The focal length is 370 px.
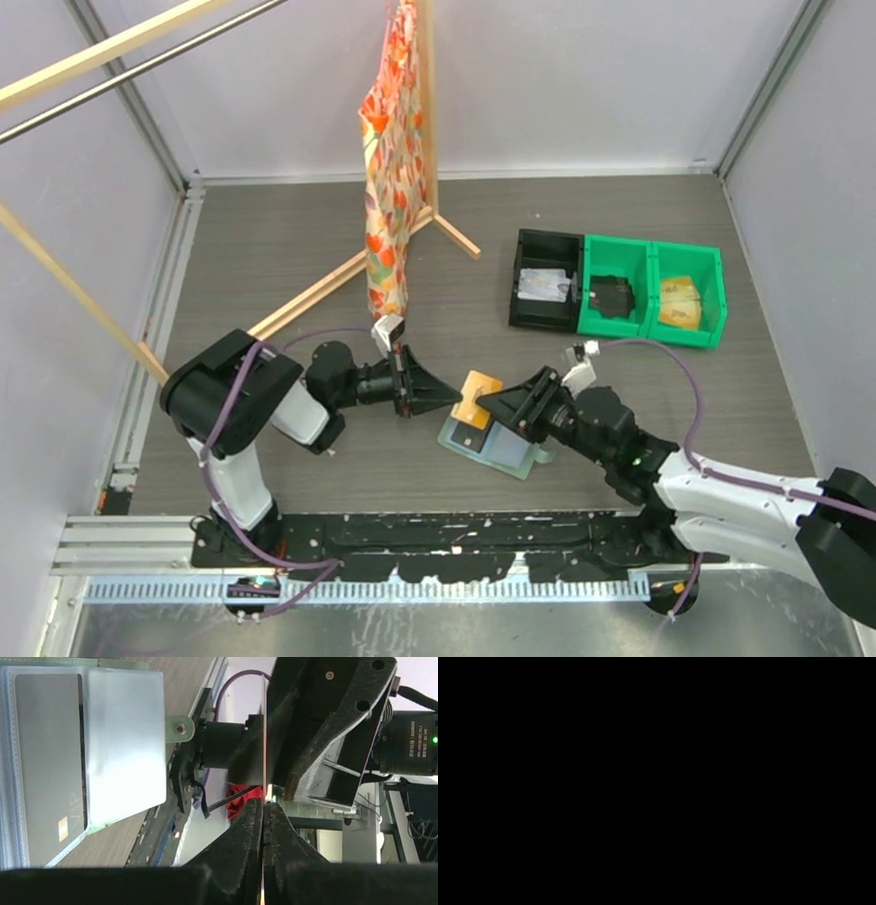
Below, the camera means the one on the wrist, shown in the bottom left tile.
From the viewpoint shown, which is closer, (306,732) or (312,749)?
(312,749)

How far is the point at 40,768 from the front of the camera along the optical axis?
0.17 m

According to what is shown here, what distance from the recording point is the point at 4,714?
0.15 meters

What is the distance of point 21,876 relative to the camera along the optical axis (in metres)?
0.04

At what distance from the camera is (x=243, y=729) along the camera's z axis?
480 millimetres

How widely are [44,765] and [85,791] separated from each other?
4.2 centimetres

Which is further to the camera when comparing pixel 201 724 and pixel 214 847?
pixel 201 724

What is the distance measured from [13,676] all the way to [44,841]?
74 mm

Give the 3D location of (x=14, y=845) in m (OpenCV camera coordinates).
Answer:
(-0.081, 0.025, 0.161)

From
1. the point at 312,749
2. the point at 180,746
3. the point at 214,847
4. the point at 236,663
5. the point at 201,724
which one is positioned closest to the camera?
the point at 214,847

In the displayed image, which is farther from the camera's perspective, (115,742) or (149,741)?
(149,741)

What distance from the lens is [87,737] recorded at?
0.21 m

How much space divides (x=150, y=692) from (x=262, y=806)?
144mm

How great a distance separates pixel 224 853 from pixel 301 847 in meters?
0.02

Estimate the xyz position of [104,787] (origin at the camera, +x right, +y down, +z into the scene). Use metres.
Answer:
(-0.066, 0.004, 0.228)

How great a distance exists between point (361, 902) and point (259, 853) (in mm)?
59

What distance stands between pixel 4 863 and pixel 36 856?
0.049 feet

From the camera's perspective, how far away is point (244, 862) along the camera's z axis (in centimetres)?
8.2

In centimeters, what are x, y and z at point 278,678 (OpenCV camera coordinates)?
(3.7, -6.4, 22.6)

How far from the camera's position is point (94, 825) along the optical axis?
22.8cm

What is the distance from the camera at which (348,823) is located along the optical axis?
1.04 m

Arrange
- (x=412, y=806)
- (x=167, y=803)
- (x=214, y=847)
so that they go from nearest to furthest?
1. (x=214, y=847)
2. (x=167, y=803)
3. (x=412, y=806)

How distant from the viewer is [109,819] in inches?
9.31
